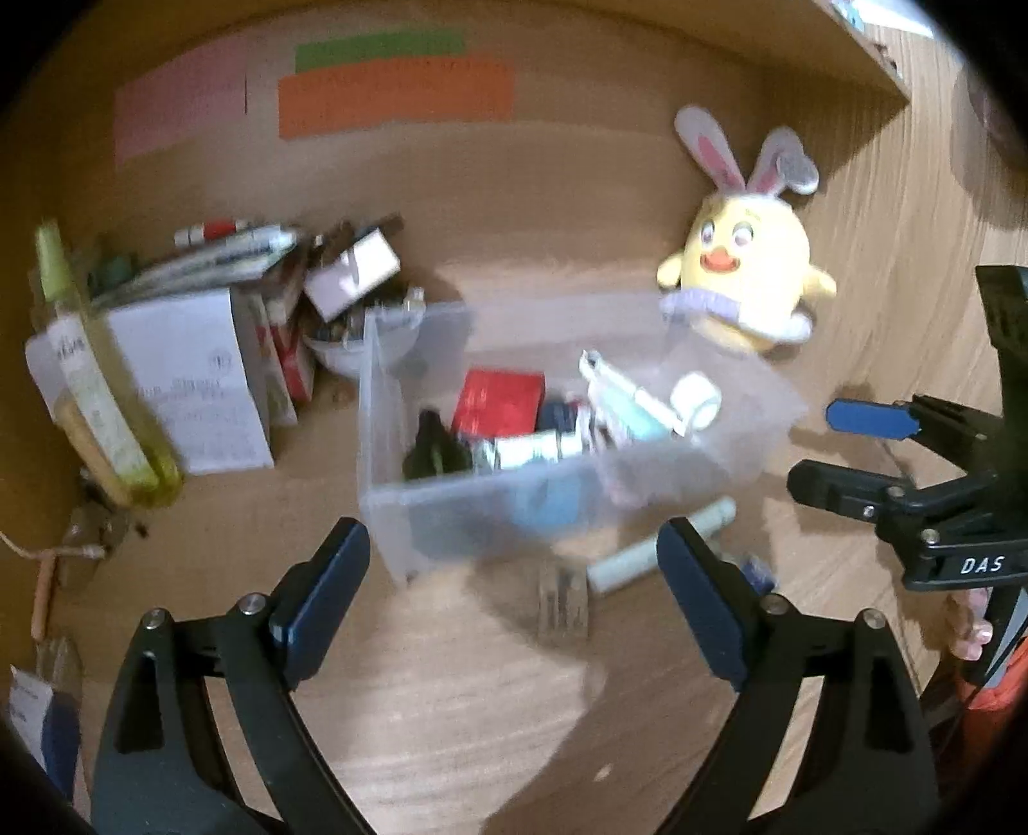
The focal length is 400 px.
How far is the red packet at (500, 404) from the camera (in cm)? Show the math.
Real size ≈ 5.4 cm
Endpoints: (458, 401), (538, 408)
Size in the image = √((538 − 458)² + (408 − 401)²) = 80 px
Distance = focal length × real size ÷ size in the image = 400 × 5.4 ÷ 80 = 27.0 cm
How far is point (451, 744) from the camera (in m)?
0.129
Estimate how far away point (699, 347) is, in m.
0.298
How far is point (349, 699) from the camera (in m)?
0.139
